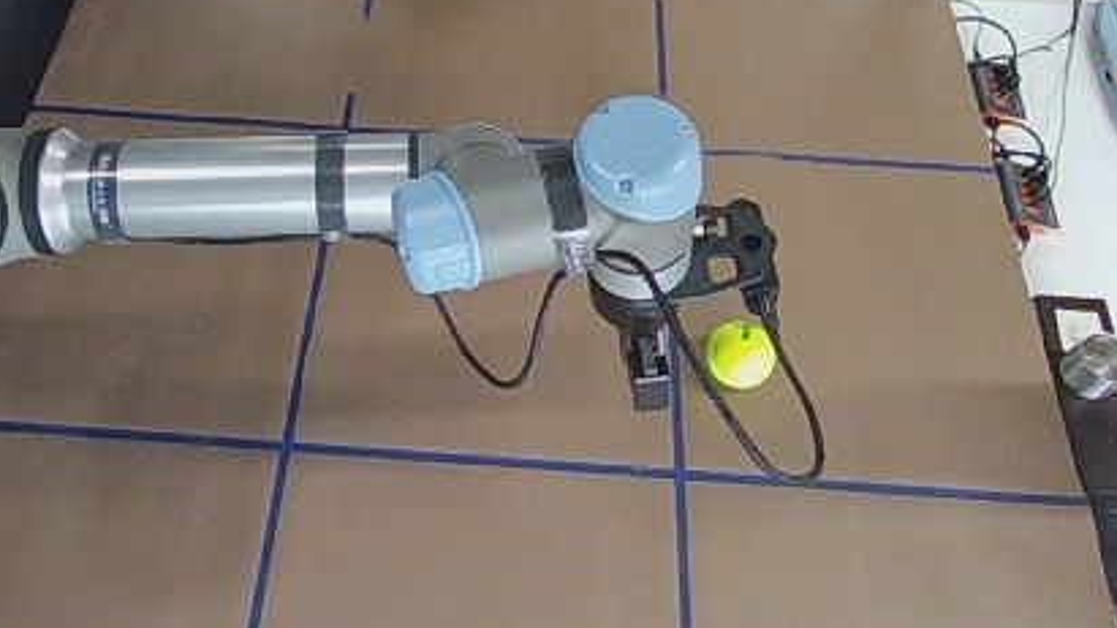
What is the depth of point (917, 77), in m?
1.303
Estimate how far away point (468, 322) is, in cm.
109.8
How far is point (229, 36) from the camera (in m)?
1.340
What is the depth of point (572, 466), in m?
1.005
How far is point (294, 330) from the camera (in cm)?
109.5
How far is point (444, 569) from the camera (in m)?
0.953
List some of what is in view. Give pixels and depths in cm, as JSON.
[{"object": "orange black power strip", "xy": [1025, 180], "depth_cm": 128.6}, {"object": "silver metal cup", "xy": [1093, 365], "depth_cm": 108.0}]
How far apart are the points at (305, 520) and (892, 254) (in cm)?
71.1
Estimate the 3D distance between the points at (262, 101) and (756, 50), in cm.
64.9
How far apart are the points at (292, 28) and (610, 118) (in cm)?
82.9
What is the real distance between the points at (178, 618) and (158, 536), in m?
0.081
